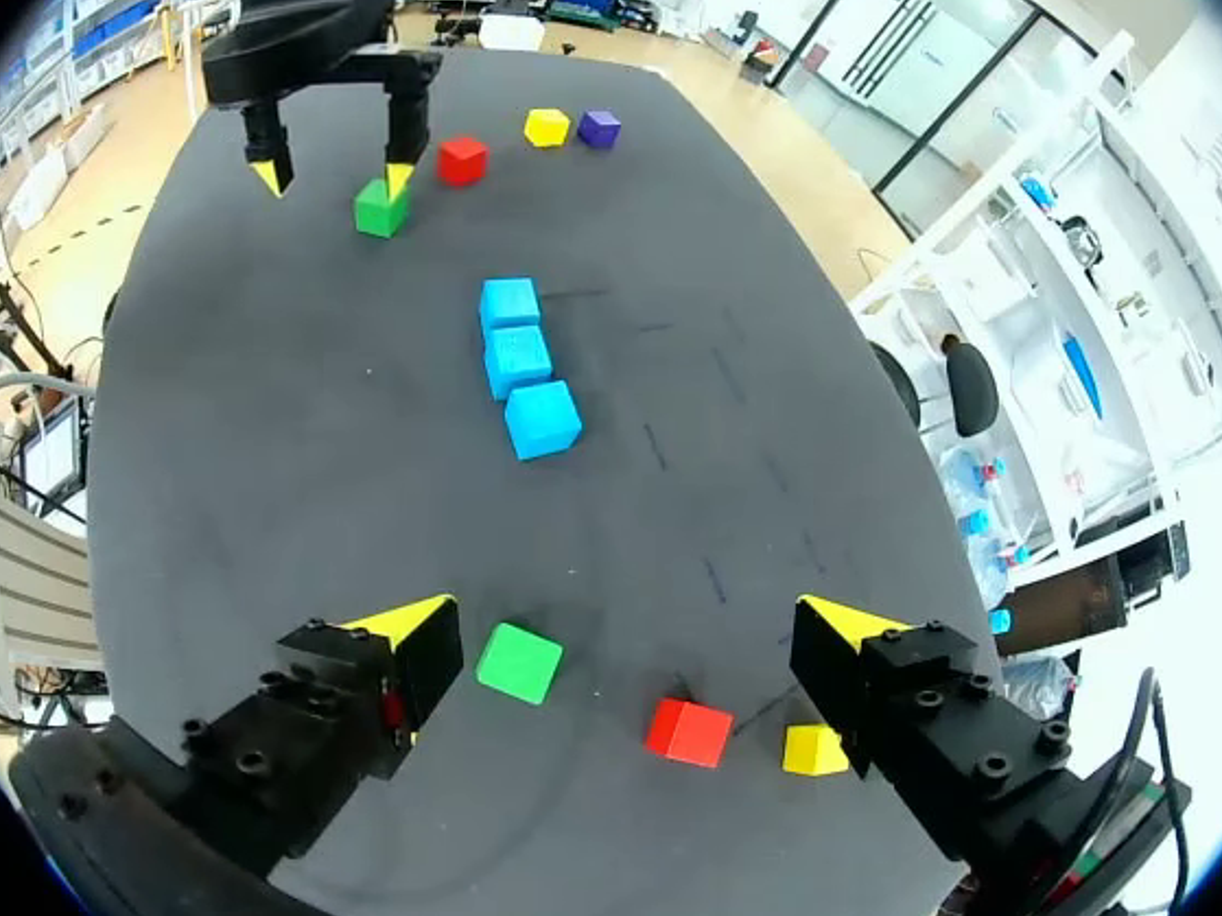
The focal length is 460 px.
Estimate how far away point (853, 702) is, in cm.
7.5
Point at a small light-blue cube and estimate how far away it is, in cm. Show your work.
Pixel: (545, 423)
Edges: (510, 428), (575, 409)
Apparent span = sqrt((575 - 510)^2 + (428 - 409)^2) = 68 px
Physical span: about 3.6 cm
Distance = focal length * physical span / apparent span = 460 * 3.6 / 68 = 24.4 cm
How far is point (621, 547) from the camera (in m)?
0.252
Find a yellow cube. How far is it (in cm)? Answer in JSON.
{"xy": [812, 746], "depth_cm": 21.6}
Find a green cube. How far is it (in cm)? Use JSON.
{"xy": [521, 659], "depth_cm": 18.0}
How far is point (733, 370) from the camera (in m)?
0.341
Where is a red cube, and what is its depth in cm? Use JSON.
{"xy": [689, 731], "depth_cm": 19.2}
